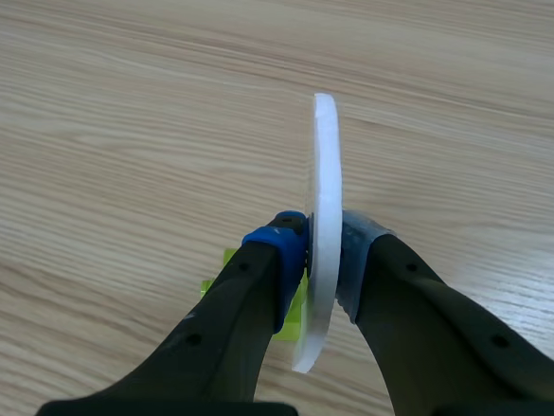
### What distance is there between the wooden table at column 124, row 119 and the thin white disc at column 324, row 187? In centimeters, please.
16.0 centimeters

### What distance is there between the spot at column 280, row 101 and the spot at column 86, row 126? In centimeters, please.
11.6 centimeters

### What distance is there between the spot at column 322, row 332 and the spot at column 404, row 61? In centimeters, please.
20.4 centimeters

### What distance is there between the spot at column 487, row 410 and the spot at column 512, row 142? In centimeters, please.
20.8 centimeters

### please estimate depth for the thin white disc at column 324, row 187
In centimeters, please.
11.3 centimeters

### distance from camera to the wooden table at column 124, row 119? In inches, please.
8.8 inches

